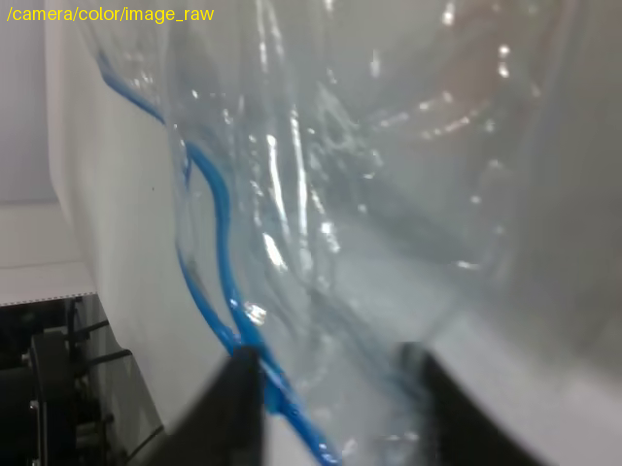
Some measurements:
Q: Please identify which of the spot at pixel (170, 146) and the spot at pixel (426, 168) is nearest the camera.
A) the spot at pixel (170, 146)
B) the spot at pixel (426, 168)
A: B)
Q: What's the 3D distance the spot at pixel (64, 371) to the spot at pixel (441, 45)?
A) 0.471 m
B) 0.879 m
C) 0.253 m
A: A)
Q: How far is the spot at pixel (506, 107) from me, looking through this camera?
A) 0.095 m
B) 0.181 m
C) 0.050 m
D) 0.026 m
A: B)
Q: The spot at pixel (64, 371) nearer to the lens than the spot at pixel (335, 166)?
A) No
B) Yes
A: A)
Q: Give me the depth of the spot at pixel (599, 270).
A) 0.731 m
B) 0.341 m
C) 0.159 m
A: C)
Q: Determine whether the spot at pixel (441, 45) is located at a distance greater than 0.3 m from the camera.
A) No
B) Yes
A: A)
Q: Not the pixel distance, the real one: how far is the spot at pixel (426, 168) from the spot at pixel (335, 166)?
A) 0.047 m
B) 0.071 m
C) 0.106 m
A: A)
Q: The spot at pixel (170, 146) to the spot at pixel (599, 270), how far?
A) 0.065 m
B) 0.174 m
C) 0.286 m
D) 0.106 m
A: C)
